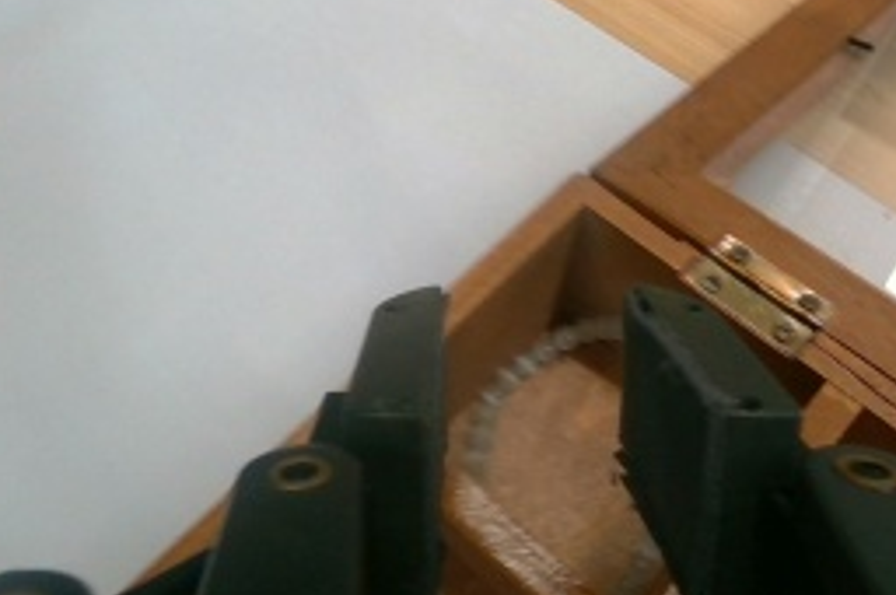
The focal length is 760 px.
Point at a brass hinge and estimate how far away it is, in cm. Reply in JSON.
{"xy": [733, 278], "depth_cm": 14.5}
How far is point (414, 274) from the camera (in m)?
0.209
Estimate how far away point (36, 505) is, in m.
0.183
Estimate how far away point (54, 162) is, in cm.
22.9
